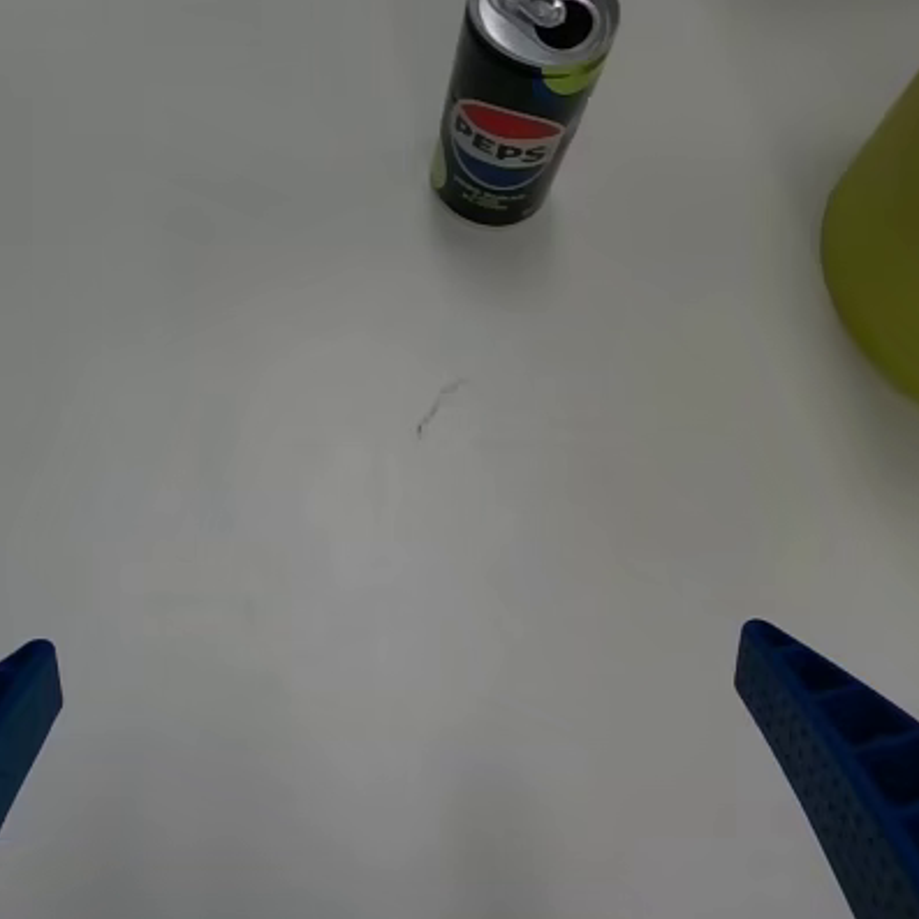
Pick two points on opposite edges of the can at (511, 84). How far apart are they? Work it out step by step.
True size ≈ 4.9 cm
Edge pixels: (452, 70), (585, 103)
Size in the image = √((585 - 452)² + (103 - 70)²) = 137 px
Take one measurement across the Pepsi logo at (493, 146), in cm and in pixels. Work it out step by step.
True size ≈ 4.0 cm
Edge pixels: (449, 135), (549, 162)
Size in the image = √((549 - 449)² + (162 - 135)²) = 104 px
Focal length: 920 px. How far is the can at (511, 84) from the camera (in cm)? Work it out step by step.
Distance from the camera = focal length × true size / size in the image = 920 × 4.9 / 137 = 32.9 cm
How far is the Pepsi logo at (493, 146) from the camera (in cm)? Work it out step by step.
Distance from the camera = focal length × true size / size in the image = 920 × 4.0 / 104 = 35.4 cm
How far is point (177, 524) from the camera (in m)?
0.33
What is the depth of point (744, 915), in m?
0.31
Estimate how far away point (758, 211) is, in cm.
41.0
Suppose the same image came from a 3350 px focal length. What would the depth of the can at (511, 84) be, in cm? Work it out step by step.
Distance from the camera = focal length × true size / size in the image = 3350 × 4.9 / 137 = 119.8 cm
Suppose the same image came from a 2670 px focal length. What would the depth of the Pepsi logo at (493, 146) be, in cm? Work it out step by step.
Distance from the camera = focal length × true size / size in the image = 2670 × 4.0 / 104 = 102.7 cm
